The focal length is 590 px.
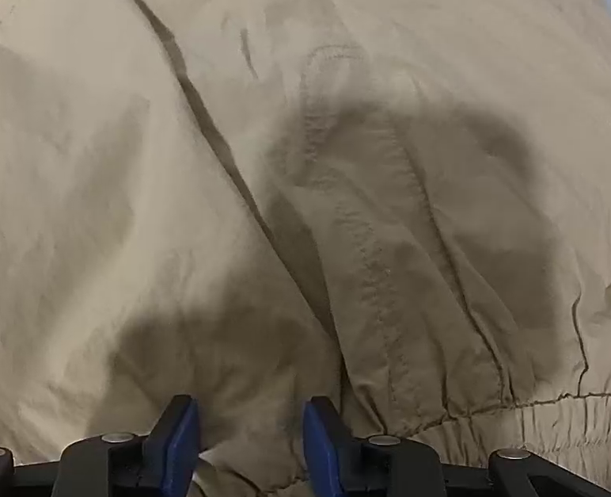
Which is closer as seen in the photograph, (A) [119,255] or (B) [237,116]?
(A) [119,255]

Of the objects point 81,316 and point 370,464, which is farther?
point 81,316

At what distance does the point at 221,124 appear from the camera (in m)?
0.186

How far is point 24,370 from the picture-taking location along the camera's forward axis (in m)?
0.140

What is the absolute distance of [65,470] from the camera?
8.4 cm

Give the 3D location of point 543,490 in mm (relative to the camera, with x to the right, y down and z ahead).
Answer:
(40, 39, 86)

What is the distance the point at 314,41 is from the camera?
0.216 m

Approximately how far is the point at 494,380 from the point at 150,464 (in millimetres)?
110

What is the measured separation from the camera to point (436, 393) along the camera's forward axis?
0.536 ft

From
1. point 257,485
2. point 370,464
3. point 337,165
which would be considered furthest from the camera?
point 337,165

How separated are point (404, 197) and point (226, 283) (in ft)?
0.217

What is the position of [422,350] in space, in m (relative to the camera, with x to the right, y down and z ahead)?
(0.034, 0.029, 0.165)

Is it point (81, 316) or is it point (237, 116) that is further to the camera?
point (237, 116)

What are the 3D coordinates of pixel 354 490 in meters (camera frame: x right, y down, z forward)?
(0.009, 0.040, 0.094)

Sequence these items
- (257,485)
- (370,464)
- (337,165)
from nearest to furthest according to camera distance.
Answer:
(370,464), (257,485), (337,165)

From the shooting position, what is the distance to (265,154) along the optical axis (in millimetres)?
180

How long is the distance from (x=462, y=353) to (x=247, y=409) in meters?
0.065

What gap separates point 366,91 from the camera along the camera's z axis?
0.673 feet

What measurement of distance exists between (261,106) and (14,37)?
4.24 inches

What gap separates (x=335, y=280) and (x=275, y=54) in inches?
3.69

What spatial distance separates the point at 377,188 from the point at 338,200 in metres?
0.016

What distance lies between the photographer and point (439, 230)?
7.24 inches

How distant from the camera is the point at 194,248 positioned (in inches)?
6.10
